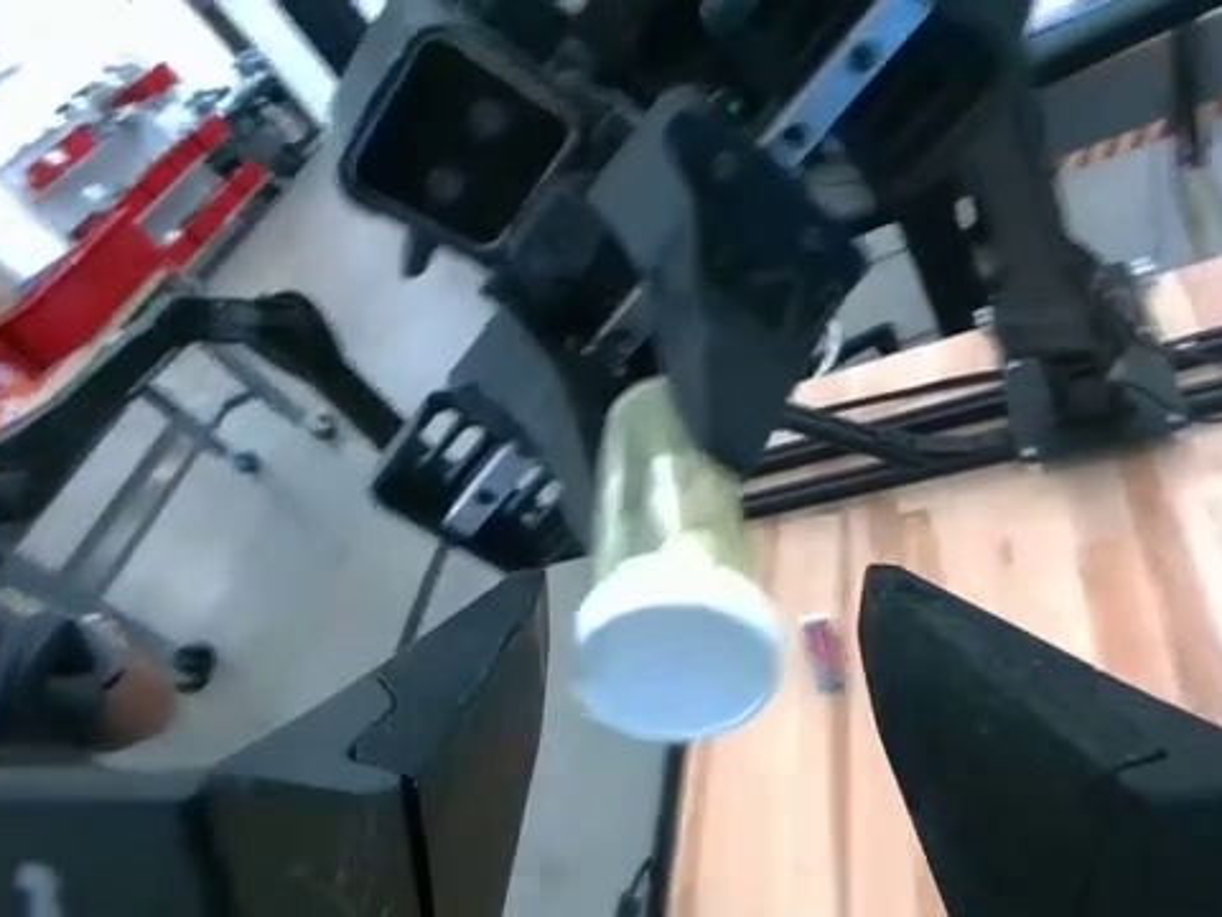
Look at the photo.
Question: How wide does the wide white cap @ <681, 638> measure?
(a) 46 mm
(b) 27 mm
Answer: b

